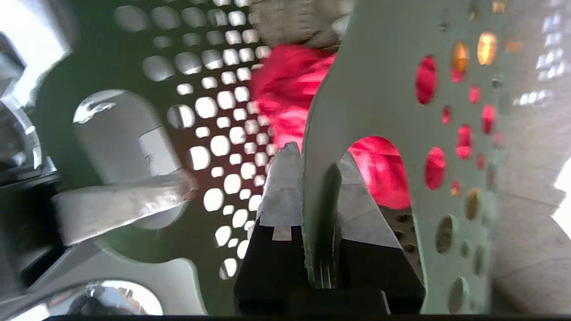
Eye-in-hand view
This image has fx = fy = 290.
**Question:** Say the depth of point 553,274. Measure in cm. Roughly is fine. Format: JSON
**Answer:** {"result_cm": 41}

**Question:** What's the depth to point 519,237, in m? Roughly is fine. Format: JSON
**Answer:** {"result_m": 0.42}

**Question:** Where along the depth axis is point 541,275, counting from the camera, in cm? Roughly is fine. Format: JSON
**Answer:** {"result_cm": 42}

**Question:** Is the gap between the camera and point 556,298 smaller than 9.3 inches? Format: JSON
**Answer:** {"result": false}

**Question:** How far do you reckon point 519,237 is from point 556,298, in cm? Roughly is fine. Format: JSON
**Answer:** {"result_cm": 10}

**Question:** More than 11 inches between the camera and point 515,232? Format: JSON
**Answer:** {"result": true}

